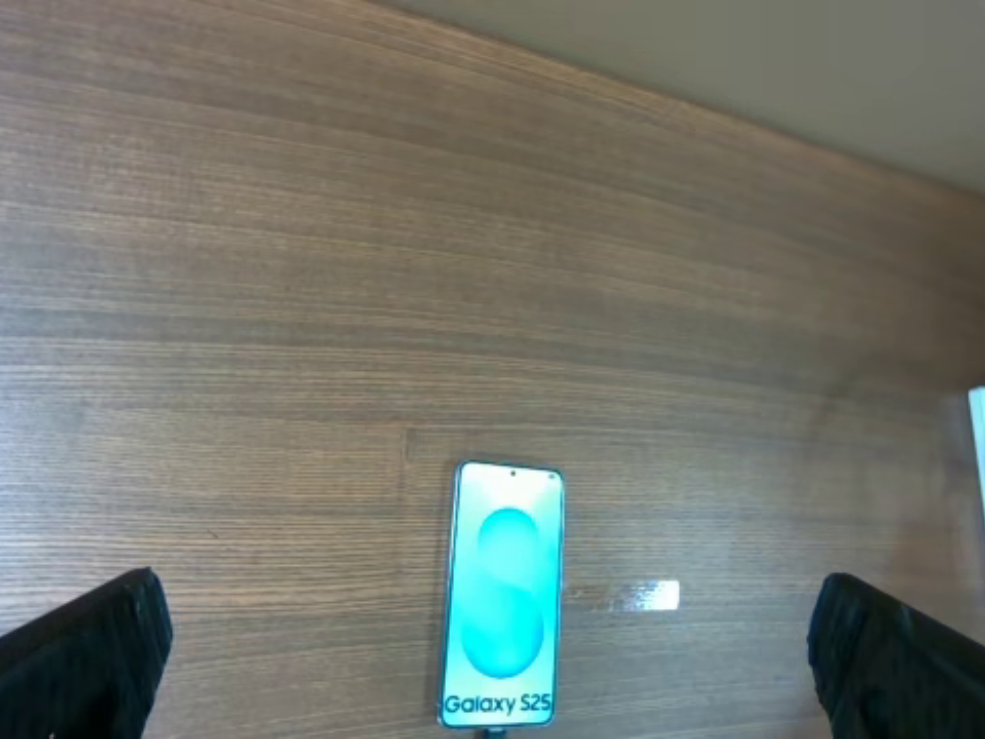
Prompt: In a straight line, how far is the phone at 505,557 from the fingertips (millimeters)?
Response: 301

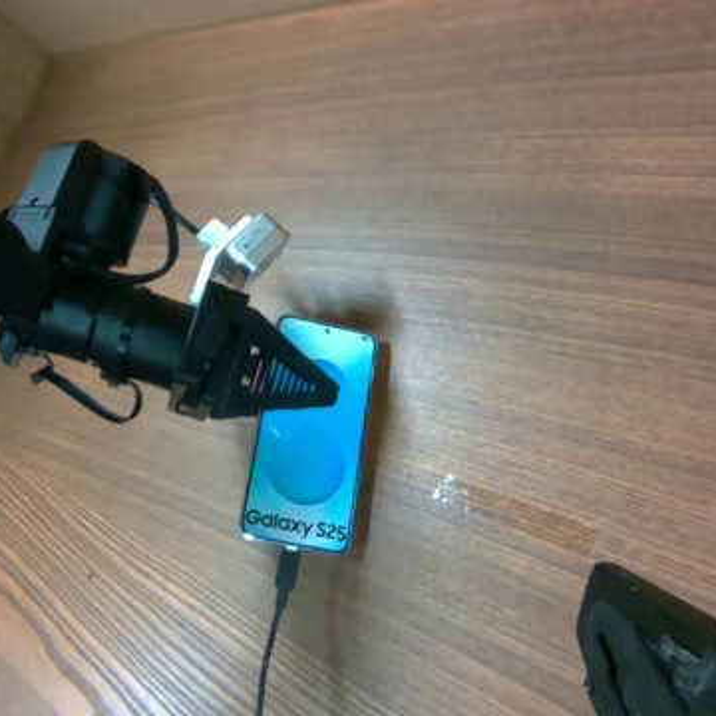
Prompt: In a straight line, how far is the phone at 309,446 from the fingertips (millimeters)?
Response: 305

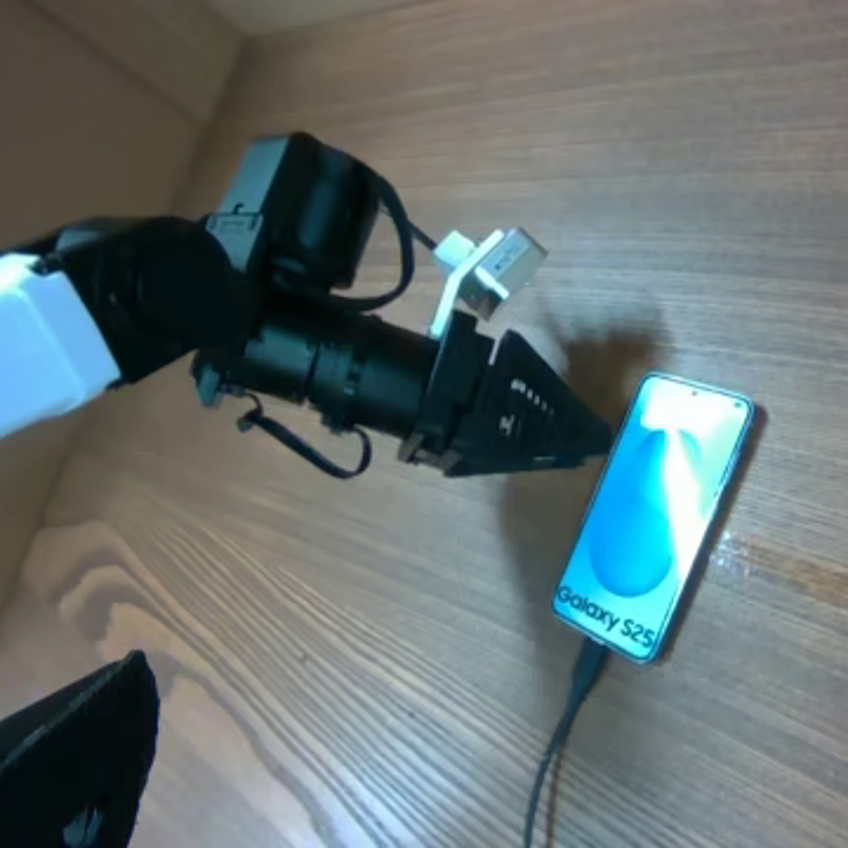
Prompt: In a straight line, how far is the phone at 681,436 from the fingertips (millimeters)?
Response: 326

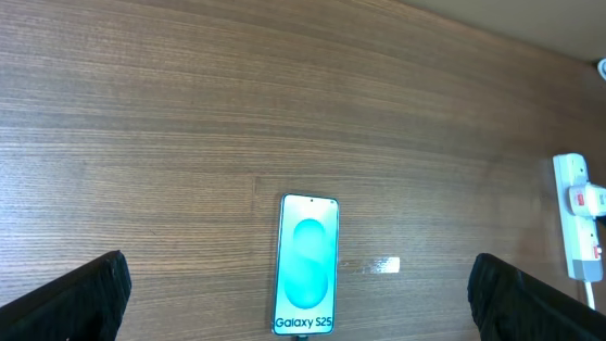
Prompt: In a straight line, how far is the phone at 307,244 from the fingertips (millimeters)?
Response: 301

